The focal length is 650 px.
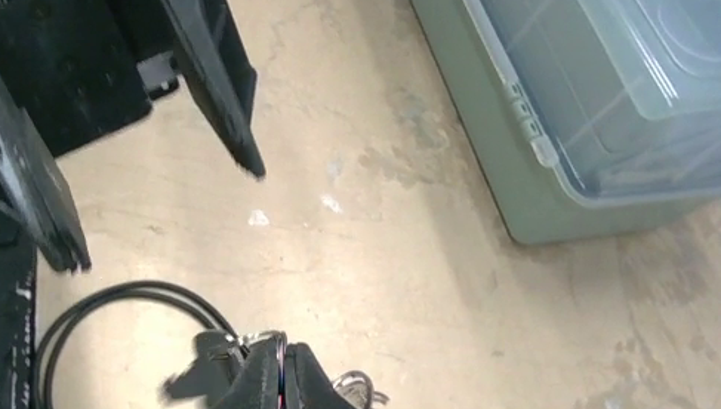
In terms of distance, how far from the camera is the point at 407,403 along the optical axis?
0.510m

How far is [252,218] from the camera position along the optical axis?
21.56 inches

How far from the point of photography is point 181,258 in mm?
509

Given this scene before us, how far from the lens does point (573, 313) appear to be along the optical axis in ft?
1.988

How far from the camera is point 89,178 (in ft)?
1.695

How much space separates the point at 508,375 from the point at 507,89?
0.792ft

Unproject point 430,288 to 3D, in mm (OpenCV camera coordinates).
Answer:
(59, 73, 570)

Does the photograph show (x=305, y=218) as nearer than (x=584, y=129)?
No

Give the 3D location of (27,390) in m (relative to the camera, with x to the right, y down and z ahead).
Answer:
(-0.230, 0.129, 0.419)

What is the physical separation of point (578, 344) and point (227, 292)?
31.4cm

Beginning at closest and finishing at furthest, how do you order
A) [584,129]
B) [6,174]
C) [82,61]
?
[6,174], [82,61], [584,129]

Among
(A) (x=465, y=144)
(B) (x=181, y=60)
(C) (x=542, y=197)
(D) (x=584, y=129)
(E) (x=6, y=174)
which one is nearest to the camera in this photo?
(E) (x=6, y=174)

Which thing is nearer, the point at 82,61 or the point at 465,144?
the point at 82,61

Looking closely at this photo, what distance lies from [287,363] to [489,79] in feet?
1.727

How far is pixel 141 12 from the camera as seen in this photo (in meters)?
0.208

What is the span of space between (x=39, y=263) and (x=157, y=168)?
0.128m

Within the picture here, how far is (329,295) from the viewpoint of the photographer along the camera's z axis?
21.07 inches

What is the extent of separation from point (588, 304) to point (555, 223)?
0.096m

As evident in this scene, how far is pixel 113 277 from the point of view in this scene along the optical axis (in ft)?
1.579

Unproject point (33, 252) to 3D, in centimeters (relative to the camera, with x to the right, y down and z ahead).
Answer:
(-25.0, 3.7, 46.6)

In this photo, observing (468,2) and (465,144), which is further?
(465,144)

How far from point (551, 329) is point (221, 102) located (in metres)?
0.495

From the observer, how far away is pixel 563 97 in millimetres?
535
